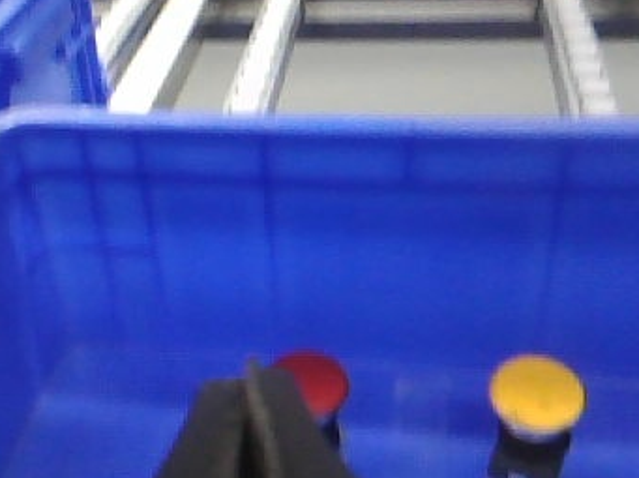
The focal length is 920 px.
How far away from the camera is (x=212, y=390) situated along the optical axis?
4.37 inches

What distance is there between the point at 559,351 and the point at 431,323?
67mm

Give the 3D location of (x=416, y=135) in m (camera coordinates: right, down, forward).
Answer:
(0.045, -0.048, 0.436)

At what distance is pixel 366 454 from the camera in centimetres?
48.7

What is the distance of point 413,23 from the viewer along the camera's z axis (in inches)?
42.89

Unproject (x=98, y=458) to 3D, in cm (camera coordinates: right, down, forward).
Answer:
(-11.6, 11.5, 48.4)

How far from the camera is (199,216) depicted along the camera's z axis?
47.7cm

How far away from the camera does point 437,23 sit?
3.570 feet

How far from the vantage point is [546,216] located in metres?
0.46

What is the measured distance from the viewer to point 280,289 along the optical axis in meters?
0.50

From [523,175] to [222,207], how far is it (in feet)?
0.49

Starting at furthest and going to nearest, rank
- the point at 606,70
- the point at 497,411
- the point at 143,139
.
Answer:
the point at 606,70, the point at 143,139, the point at 497,411

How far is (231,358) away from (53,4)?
0.30 m

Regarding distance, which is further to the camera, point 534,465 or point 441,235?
point 441,235

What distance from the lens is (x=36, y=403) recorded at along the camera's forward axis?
20.07 inches

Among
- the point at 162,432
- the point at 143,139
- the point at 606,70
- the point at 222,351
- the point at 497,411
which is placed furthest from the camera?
the point at 606,70

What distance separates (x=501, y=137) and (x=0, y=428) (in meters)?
0.29

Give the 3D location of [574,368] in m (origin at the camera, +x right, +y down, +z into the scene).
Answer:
(0.135, 0.068, 0.515)

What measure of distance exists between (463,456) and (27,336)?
0.787ft

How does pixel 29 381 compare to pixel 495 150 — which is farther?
pixel 29 381

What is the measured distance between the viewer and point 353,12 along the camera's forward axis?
3.606 ft

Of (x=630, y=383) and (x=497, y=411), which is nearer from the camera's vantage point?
(x=497, y=411)
